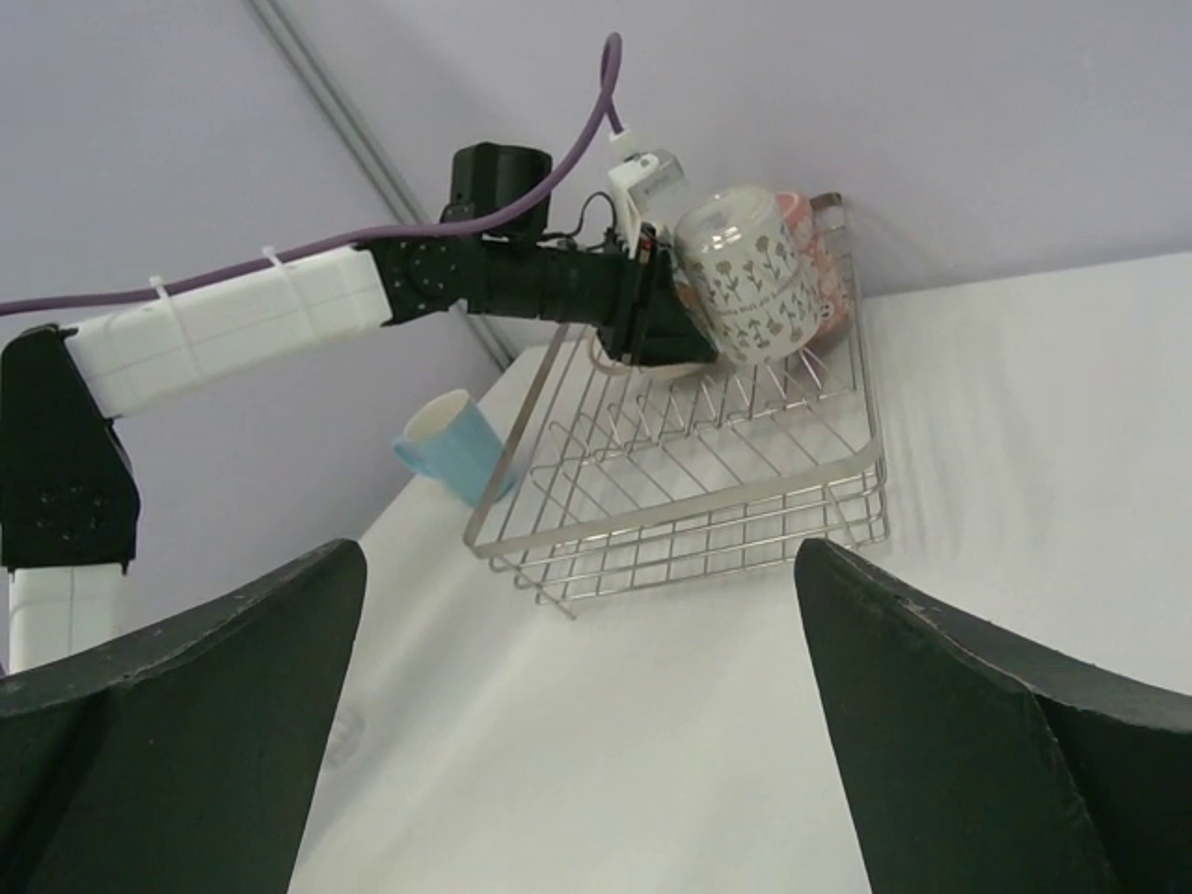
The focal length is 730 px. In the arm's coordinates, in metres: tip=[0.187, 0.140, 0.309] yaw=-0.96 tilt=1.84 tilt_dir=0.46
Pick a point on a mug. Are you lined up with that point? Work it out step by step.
Mug: pixel (747, 270)
Where the gripper would land if it went straight down: below the picture
Error right in the picture ~ 0.072 m
Error up in the picture ~ 0.408 m
Picture right, in the arm's axes = (cos(yaw), sin(yaw)) = (cos(-0.96), sin(-0.96)) = (0.574, -0.819)
Picture up, in the arm's axes = (-sin(yaw), cos(yaw)) = (0.819, 0.574)
Move = error right * picture right + error up * picture up = 0.072 * (0.574, -0.819) + 0.408 * (0.819, 0.574) = (0.375, 0.175) m
Goal = tip + move = (0.187, 0.140) + (0.375, 0.175) = (0.562, 0.315) m
Length of the move = sqrt(0.375**2 + 0.175**2) = 0.414 m
Lined up (within 0.02 m)? 0.414 >= 0.02, so no
